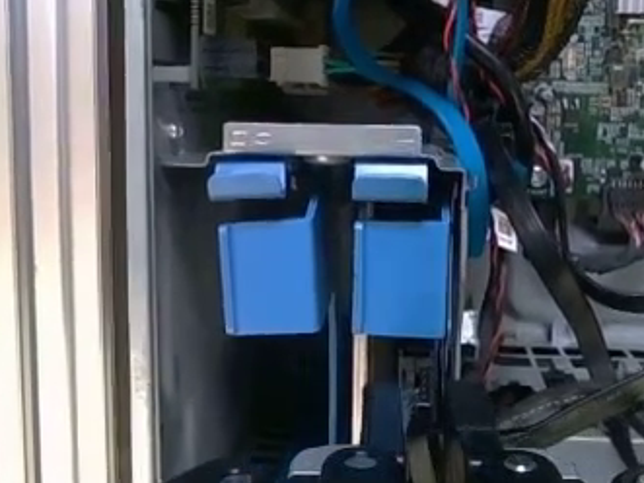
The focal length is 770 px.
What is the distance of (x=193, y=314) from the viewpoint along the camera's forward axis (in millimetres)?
208

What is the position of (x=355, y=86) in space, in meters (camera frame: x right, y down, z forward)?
(0.010, -0.048, 0.233)

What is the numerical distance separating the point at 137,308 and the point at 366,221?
5.3 centimetres

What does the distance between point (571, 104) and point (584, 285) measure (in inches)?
2.77

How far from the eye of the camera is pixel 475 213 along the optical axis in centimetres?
21.4

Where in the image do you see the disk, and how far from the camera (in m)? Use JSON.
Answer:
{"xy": [401, 277], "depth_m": 0.172}

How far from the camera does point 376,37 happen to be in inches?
9.43

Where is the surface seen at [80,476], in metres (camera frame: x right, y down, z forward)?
(-0.112, 0.108, 0.373)

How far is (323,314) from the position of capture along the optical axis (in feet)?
0.596

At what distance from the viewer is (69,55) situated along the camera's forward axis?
0.335 metres

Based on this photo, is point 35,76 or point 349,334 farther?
point 35,76

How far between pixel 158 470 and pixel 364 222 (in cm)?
7.4

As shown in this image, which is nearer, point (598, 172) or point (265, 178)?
point (265, 178)

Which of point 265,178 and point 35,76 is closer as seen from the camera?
point 265,178

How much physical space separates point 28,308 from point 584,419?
268mm

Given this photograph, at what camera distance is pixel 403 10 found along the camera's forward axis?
0.238 metres

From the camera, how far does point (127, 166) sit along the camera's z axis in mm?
163

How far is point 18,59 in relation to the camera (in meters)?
0.339
